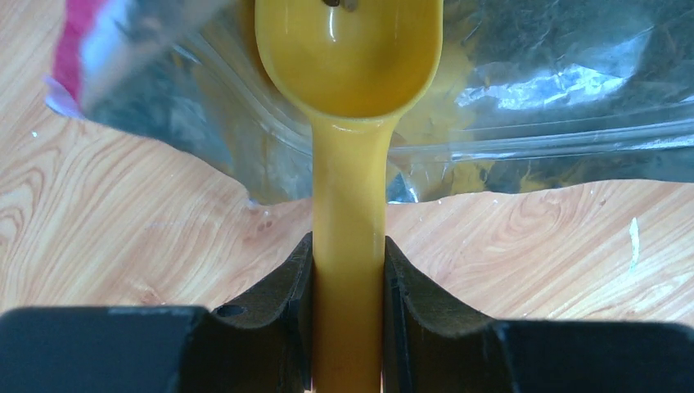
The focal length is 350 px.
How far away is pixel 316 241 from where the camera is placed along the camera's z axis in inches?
4.45

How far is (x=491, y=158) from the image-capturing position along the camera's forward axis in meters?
0.191

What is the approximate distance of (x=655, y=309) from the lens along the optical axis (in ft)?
0.699

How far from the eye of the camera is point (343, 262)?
0.110 meters

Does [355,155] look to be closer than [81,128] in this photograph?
Yes

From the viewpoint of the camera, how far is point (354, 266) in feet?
0.360

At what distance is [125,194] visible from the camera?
0.666 ft

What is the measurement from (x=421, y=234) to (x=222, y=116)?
0.413ft

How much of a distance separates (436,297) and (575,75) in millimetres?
155

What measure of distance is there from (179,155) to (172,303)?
0.095m

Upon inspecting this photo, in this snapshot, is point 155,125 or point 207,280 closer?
point 155,125

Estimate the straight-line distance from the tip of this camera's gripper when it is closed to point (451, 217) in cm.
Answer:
7.8

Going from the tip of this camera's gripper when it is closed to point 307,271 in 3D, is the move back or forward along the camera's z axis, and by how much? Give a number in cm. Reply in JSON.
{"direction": "back", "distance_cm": 4.5}

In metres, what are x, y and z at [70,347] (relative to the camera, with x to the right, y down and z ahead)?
(-0.025, 0.013, 0.031)

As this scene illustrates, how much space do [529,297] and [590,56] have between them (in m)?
0.137

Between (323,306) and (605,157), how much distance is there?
17.5cm

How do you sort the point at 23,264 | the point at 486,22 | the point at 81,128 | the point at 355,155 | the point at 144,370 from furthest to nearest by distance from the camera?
the point at 23,264 → the point at 81,128 → the point at 486,22 → the point at 355,155 → the point at 144,370

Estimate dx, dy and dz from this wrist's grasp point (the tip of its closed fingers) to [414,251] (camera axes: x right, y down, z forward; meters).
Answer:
(0.037, 0.013, 0.058)

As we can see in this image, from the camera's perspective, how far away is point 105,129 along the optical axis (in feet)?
0.635

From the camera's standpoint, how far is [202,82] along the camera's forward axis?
0.566ft

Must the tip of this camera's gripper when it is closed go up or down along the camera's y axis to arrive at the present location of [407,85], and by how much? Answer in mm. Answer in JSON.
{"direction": "up", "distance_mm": 54}

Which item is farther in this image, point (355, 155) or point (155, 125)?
point (155, 125)

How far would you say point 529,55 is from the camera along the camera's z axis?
0.570ft

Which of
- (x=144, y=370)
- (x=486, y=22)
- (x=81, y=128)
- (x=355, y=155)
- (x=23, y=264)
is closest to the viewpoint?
(x=144, y=370)

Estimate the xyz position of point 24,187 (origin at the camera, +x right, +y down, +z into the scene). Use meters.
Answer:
(-0.191, -0.007, 0.204)

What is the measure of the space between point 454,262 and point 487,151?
67mm

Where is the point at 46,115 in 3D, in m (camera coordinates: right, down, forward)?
(-0.169, -0.046, 0.192)
